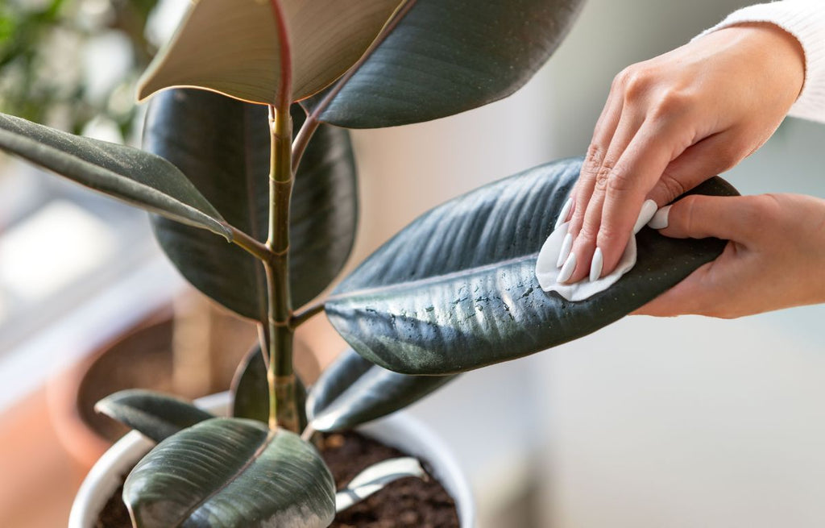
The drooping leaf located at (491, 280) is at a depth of 62cm.
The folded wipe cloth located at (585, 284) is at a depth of 59cm.
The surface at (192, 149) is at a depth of 75cm.
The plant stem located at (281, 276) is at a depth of 68cm.
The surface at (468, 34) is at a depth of 65cm.
